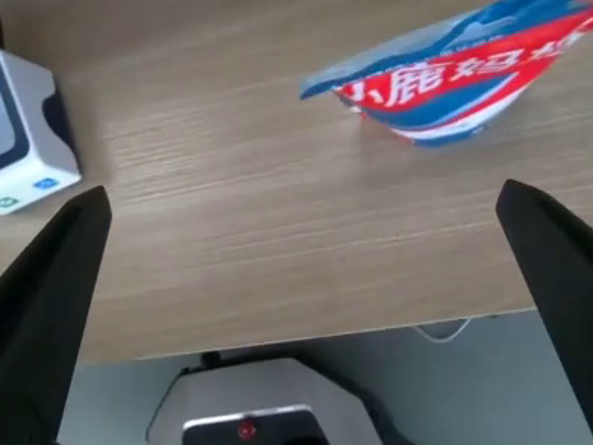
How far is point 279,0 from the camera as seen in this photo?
399mm

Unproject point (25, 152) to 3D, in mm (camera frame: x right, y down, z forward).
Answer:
(-215, -55, 377)

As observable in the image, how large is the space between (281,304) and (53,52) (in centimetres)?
31.2

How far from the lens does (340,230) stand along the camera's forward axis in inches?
14.62

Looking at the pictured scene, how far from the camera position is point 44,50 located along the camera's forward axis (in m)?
0.45

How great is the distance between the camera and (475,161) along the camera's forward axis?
356mm

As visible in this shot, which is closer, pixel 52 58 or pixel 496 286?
pixel 496 286

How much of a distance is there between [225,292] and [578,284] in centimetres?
31.4

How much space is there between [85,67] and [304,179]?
22.9 centimetres

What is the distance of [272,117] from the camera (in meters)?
0.39

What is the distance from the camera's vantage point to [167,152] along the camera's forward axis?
40.8 cm

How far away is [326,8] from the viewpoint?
389 mm

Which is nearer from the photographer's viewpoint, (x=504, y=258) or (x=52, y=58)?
(x=504, y=258)

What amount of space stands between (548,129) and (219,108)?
24.2 centimetres

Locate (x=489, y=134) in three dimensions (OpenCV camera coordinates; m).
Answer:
(0.134, -0.062, 0.356)

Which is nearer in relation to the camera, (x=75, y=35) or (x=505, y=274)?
(x=505, y=274)

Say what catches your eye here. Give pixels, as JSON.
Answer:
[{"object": "pouch", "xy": [460, 76]}]

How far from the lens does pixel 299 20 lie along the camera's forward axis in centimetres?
39.3
